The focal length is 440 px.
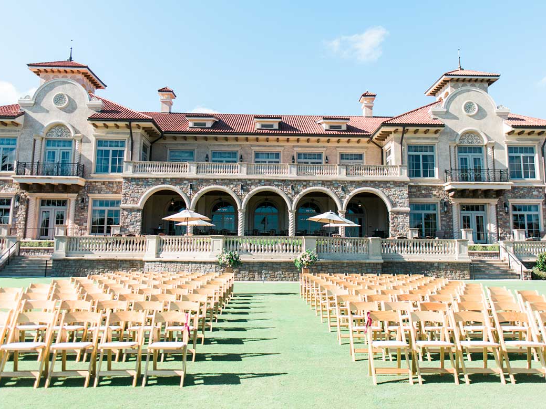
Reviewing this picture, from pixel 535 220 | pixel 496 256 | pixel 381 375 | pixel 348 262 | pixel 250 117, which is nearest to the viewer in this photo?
pixel 381 375

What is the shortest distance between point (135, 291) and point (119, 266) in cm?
1285

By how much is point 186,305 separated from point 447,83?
2904cm

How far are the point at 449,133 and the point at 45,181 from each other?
2488cm

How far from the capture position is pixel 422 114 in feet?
96.6

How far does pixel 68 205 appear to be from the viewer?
2689 centimetres

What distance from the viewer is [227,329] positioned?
343 inches

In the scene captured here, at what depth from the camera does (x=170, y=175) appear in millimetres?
25655

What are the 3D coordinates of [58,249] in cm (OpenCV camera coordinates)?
(-998, 208, 2070)

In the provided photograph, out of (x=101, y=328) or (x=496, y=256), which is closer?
(x=101, y=328)

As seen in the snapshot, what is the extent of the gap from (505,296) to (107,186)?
24.1 metres

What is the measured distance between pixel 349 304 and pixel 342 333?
201 centimetres

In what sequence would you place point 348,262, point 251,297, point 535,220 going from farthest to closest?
1. point 535,220
2. point 348,262
3. point 251,297

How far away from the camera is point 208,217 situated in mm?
28722

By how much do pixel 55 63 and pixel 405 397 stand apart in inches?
1259

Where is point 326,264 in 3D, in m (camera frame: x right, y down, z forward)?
(2.37, 2.67, 19.41)

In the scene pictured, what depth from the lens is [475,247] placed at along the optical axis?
23.7m

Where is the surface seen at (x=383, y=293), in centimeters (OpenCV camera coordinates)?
(213, 172, 833)

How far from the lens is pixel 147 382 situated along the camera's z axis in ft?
17.4

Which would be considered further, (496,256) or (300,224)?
(300,224)

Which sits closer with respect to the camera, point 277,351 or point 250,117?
point 277,351

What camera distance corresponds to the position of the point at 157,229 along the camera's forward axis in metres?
27.2

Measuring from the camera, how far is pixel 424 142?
27.4 metres
